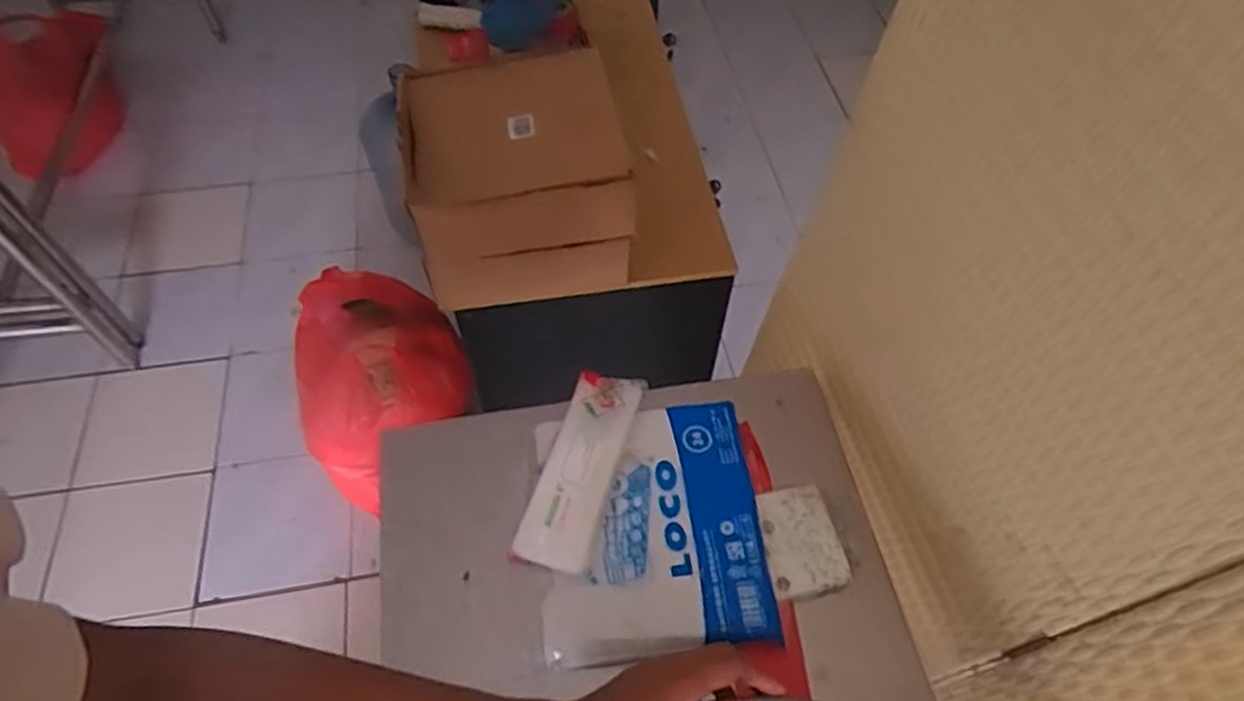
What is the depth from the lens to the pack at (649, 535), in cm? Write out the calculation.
Edge pixels: (658, 409), (658, 655)
Actual span parallel to the image plane: about 24.6 cm
Apparent span = 655 - 409 = 246 px
Focal length: about 740 px
Distance from the camera = focal length * actual span / apparent span = 740 * 24.6 / 246 = 74.0 cm
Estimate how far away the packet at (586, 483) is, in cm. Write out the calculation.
Edge pixels: (608, 377), (545, 567)
Actual span parallel to the image plane: about 20.6 cm
Apparent span = sqrt((608 - 545)^2 + (567 - 377)^2) = 200 px
Distance from the camera = focal length * actual span / apparent span = 740 * 20.6 / 200 = 76.2 cm
